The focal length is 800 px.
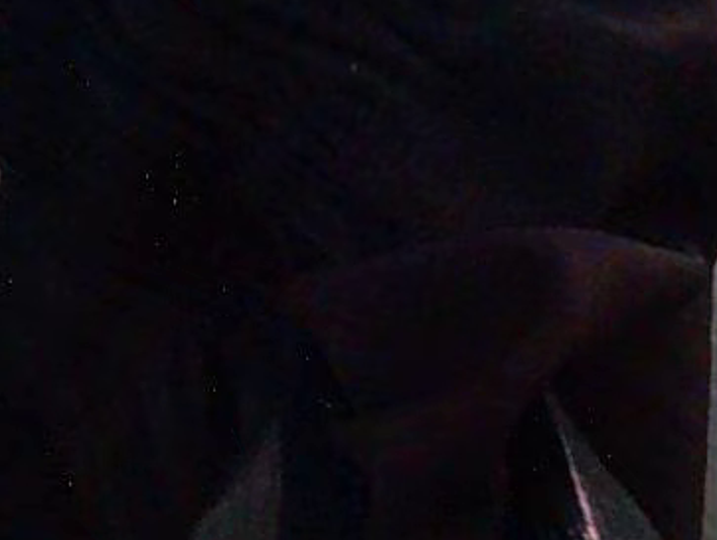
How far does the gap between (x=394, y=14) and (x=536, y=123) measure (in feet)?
0.067

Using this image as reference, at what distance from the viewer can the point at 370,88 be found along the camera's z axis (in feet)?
0.302

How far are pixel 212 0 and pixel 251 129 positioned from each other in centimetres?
1.6

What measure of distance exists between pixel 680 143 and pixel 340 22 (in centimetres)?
4.4

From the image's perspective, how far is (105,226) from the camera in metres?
0.111

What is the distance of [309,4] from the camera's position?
93 millimetres

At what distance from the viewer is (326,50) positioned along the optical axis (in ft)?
0.305

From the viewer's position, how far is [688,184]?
0.101 meters

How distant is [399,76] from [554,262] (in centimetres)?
3.4

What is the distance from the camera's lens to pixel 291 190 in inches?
3.77

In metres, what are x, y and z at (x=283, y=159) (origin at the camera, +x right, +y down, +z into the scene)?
(-0.009, -0.013, 0.096)

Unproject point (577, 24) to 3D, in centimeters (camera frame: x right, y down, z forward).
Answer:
(2.5, -2.8, 9.2)

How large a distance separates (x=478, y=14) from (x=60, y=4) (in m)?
0.057

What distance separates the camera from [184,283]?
0.109 m

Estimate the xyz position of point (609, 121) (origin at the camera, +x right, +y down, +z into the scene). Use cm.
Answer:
(2.9, -1.7, 9.2)

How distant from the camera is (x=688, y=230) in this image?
0.336 ft

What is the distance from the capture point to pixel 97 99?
0.106 m

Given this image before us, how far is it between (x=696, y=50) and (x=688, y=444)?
0.047 m
